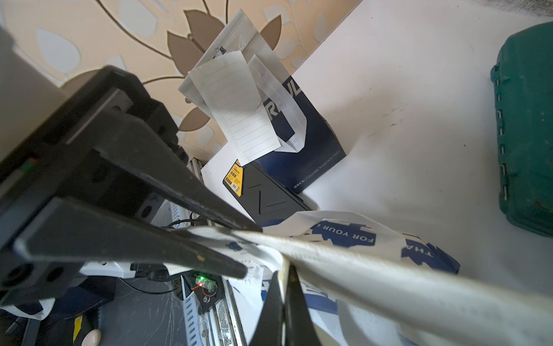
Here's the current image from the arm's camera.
Query: Pick the nearer of the spot at pixel (477,139) and the spot at pixel (241,183).
Result: spot at pixel (477,139)
Query: how far away is the spot at pixel (241,183) from the spot at pixel (270,116)
Measure in meters. Digits only.
Result: 0.223
Query: How far is the spot at pixel (501,208) from me, looking through this camera in meters? Digits only.
Result: 0.227
Query: Quick one: depth of the spot at pixel (475,89) in meters? Digits only.
Result: 0.290
Query: What distance separates the spot at pixel (370,174) from the camera in meters? Digits only.
Result: 0.329
